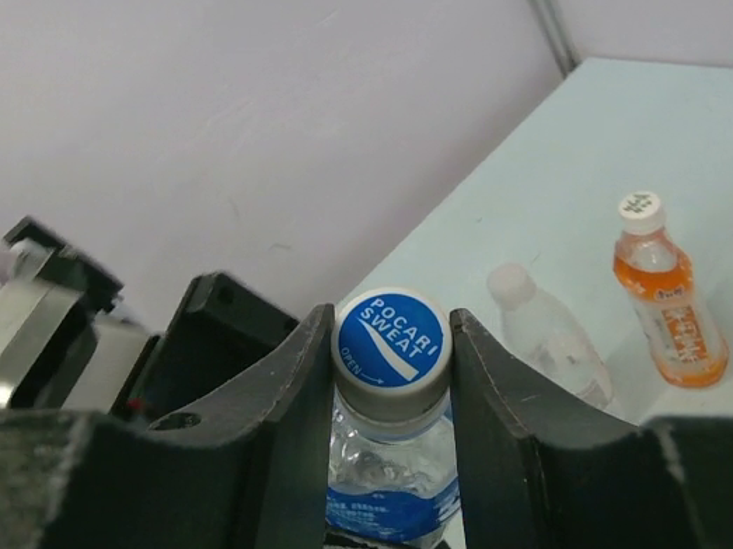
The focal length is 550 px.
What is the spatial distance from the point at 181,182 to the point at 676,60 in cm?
74.8

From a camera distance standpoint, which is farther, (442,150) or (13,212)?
(442,150)

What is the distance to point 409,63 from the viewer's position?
84.7 cm

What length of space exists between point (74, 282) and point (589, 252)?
0.594 meters

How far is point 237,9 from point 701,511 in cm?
79.4

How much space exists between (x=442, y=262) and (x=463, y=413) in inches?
27.45

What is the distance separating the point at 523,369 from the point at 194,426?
0.184ft

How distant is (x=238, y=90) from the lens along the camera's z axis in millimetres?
754

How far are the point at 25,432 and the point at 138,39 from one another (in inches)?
29.74

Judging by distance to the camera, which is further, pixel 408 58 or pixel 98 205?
pixel 408 58

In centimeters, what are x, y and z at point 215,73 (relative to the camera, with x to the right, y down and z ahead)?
(-20.1, -26.9, 73.3)

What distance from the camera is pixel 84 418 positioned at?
0.037 m

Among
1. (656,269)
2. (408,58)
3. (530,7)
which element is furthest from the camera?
(530,7)

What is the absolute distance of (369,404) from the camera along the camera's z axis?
0.406 feet

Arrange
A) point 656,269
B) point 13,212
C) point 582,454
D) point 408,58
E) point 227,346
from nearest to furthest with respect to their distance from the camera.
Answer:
point 582,454, point 227,346, point 656,269, point 13,212, point 408,58

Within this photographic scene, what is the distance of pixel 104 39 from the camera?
66.3 centimetres

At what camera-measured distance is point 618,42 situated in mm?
845

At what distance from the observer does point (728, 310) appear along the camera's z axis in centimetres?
51.4

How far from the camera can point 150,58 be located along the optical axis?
0.692 meters

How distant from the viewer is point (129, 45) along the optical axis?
26.66 inches

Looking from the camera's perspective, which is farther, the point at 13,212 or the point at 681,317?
the point at 13,212

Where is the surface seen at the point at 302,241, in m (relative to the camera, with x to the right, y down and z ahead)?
(-0.102, -0.053, 0.888)

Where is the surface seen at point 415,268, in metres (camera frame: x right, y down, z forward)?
(0.076, -0.010, 0.836)
